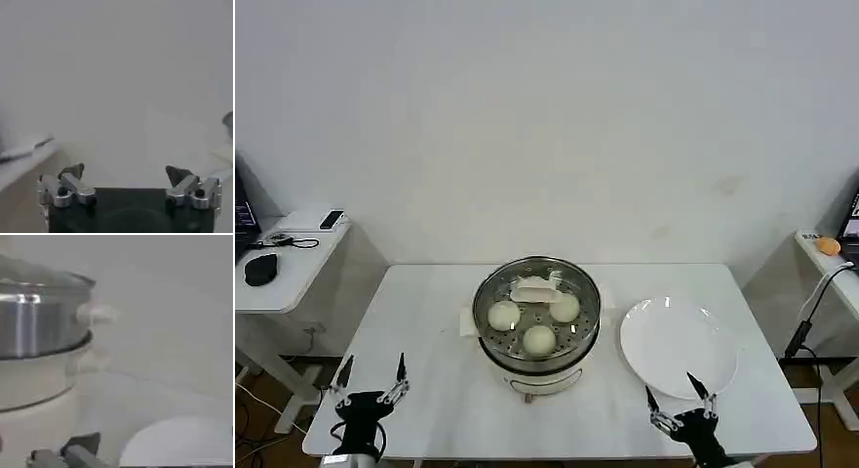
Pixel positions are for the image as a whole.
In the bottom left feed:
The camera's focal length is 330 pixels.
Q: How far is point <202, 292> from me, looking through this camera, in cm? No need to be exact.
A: About 65 cm from the camera.
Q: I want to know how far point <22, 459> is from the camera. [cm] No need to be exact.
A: Roughly 37 cm.
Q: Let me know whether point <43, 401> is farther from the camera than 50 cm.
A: no
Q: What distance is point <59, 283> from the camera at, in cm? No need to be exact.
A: Roughly 34 cm from the viewpoint.
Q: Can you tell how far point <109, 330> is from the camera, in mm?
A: About 736 mm from the camera.
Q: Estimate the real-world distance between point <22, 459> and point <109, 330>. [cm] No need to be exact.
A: It comes to 41 cm.
